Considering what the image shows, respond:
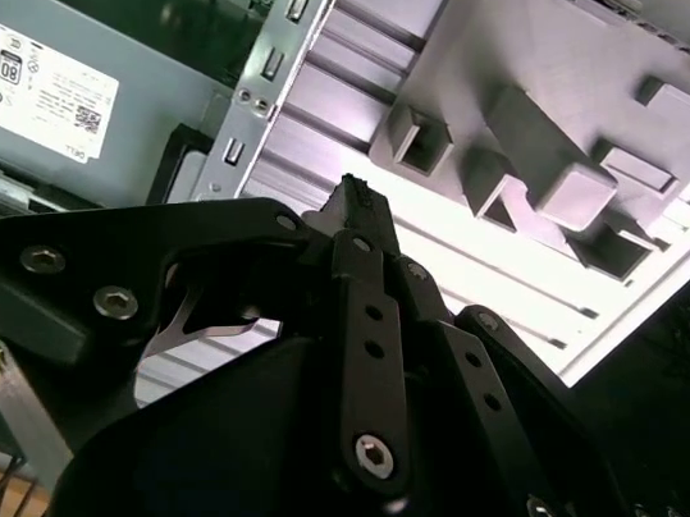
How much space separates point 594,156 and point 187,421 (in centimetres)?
36.3

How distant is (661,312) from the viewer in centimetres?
137.6

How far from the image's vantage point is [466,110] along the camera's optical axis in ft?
1.14

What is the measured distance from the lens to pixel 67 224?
0.08 m

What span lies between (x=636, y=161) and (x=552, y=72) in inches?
3.46

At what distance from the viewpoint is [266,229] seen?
111 mm

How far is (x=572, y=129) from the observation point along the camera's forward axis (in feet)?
1.16

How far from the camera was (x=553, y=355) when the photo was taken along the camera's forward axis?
0.47 m

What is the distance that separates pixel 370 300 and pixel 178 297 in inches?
1.49

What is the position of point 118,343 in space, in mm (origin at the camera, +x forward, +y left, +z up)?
(71, 32, -12)

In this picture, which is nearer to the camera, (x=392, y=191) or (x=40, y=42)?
(x=40, y=42)

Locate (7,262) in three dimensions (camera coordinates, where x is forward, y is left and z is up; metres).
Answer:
(0.072, 0.050, -0.001)

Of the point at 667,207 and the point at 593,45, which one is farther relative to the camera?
the point at 667,207

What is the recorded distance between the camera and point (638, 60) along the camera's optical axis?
32.6 centimetres

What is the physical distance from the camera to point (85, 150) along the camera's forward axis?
21.0cm

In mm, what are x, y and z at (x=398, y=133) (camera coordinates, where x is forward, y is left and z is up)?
(336, -35, 83)

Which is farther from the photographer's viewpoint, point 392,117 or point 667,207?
point 667,207

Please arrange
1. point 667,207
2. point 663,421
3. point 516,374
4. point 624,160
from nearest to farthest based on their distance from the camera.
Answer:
1. point 516,374
2. point 624,160
3. point 667,207
4. point 663,421

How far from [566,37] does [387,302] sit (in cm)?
29.3

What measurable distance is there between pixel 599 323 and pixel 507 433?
16.51 inches

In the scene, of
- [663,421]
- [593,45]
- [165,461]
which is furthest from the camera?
[663,421]

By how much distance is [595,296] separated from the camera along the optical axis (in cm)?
43.6
